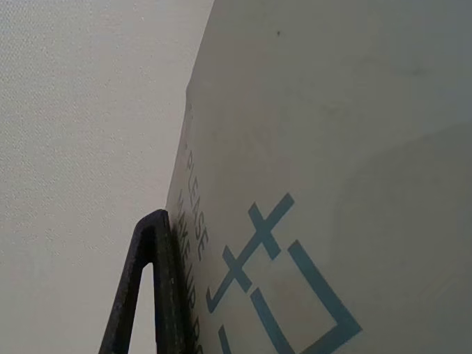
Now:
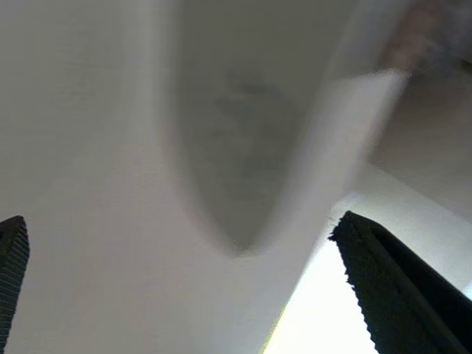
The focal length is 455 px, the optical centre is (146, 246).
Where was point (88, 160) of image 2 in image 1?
[164, 189]
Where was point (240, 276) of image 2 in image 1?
hidden
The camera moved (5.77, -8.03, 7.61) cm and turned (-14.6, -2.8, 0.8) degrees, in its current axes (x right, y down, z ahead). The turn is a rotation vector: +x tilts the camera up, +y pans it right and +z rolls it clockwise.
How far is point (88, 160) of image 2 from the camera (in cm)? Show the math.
Match in image 1: (164, 189)
Lens distortion: small
Without the rotation = (164, 189) rotated by (14.6, 2.8, -0.8) degrees = (187, 64)
Parallax in x = 187 - 88 = 99 px
Pixels from centre = 187 - 146 = 41 px
Depth = (focal length * move right - pixels from centre * move ahead) / parallax = (455 * 5.77 - 41 * 7.61) / 99 = (2625.35 - 312.01) / 99 = 2313.34 / 99 = 23.4 cm
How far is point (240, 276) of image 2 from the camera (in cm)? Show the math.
Match in image 1: hidden, so can't triangulate
Depth by eye ~ 39.8 cm
